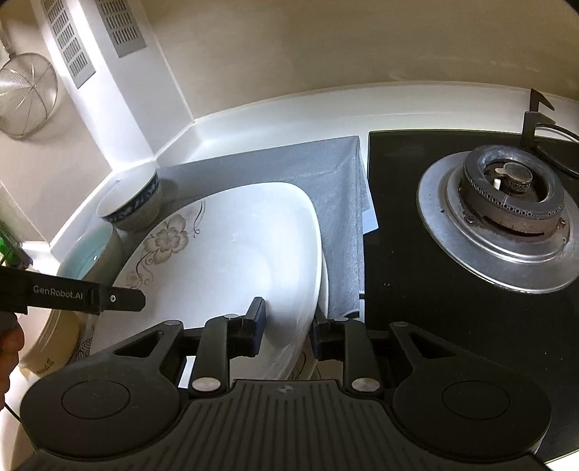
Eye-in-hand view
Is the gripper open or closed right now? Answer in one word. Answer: Closed
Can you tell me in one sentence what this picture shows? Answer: A black gripper is at a white floral-patterned dish on a kitchen counter, with bowls to the left and a black gas stove to the right.
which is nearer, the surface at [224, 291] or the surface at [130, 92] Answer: The surface at [224, 291].
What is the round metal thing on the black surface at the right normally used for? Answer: Heating pots and pans
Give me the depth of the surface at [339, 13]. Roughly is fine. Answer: About 31 centimetres.
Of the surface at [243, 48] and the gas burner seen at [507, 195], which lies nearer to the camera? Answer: The gas burner seen at [507, 195].
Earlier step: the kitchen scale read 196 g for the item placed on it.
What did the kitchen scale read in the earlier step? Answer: 196 g
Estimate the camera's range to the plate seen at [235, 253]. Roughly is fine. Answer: About 20 centimetres.
